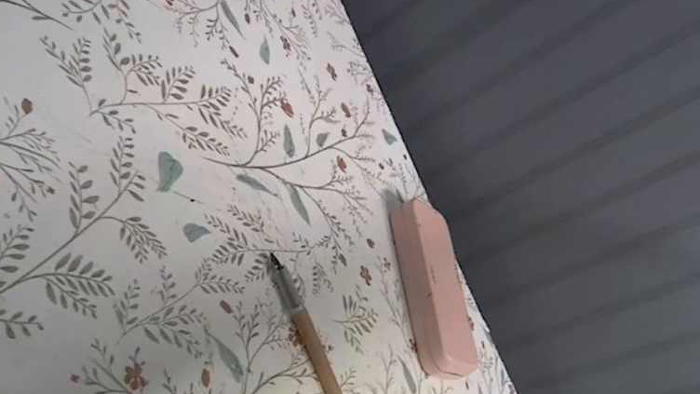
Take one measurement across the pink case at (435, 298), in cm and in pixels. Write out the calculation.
True span ≈ 16.6 cm
Edges: (412, 200), (455, 378)
Span in pixels = √((455 - 412)² + (378 - 200)²) = 183 px
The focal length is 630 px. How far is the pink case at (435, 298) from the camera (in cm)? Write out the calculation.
Distance from the camera = focal length · true span / span in pixels = 630 · 16.6 / 183 = 57.1 cm
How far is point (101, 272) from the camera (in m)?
0.324
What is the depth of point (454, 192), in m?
0.769
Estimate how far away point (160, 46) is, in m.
0.425
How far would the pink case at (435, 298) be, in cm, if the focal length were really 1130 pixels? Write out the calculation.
Distance from the camera = focal length · true span / span in pixels = 1130 · 16.6 / 183 = 102.5 cm
